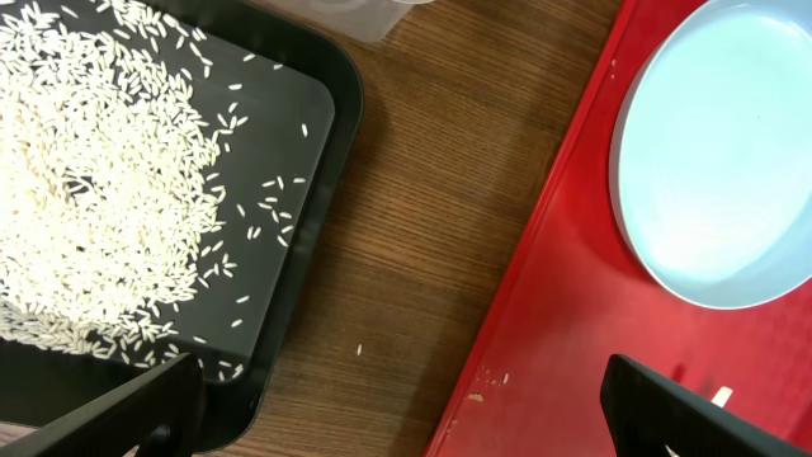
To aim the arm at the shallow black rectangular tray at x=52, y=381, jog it 16.2 centimeters left and 7.2 centimeters down.
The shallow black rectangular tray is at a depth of 18.6 centimeters.
